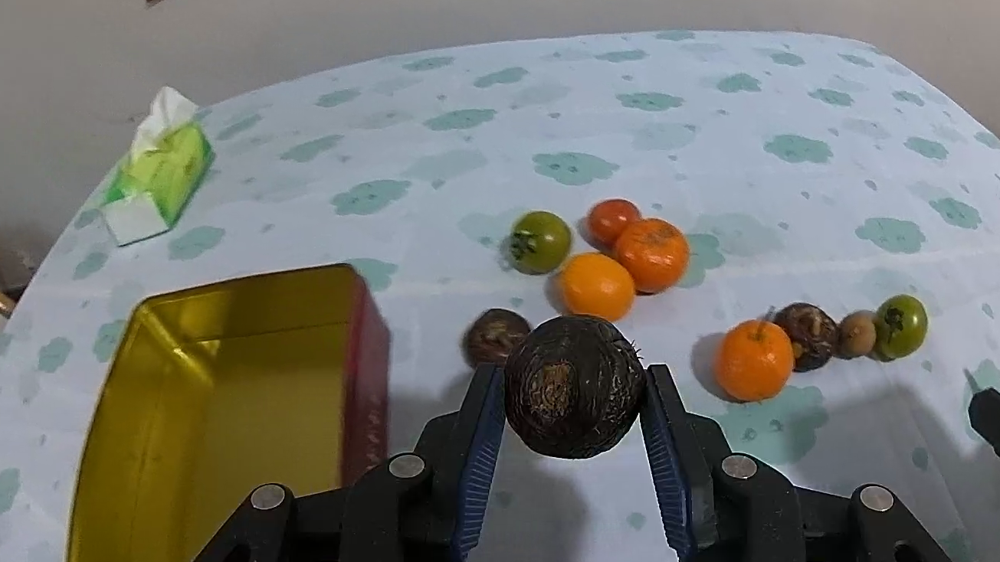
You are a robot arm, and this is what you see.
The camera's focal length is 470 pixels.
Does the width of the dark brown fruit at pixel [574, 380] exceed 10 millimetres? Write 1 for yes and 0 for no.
1
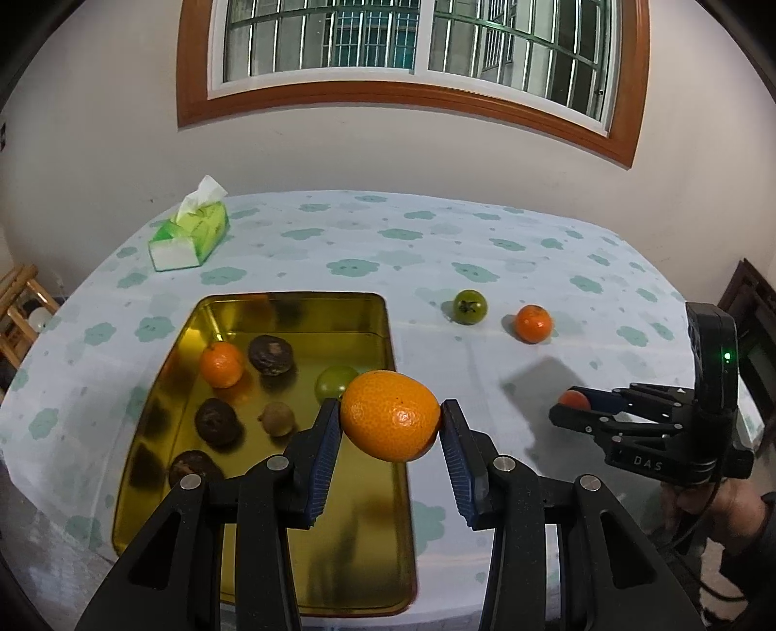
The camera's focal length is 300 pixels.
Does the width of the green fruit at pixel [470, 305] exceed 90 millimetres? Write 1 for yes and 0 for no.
0
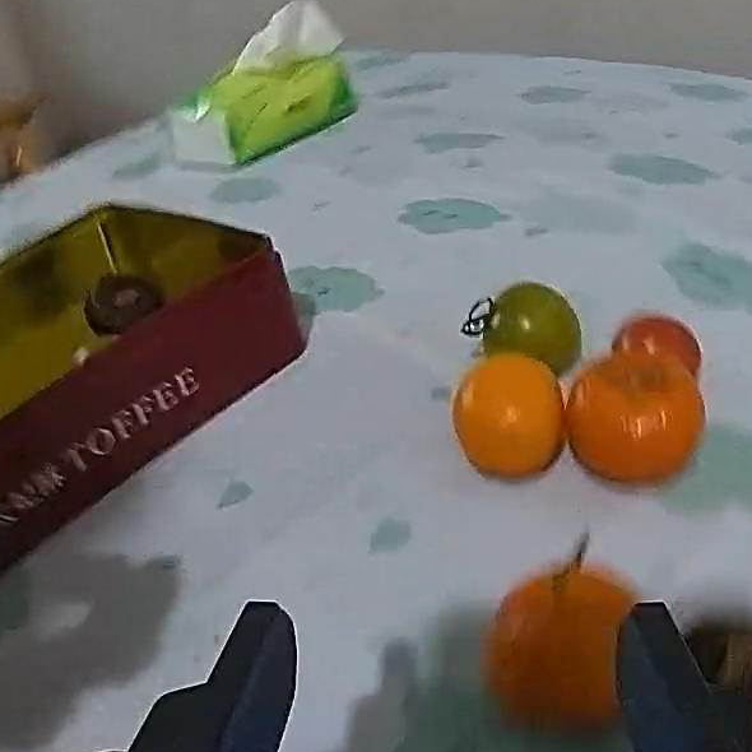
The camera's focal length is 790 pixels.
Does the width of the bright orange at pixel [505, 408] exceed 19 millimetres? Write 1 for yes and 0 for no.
1
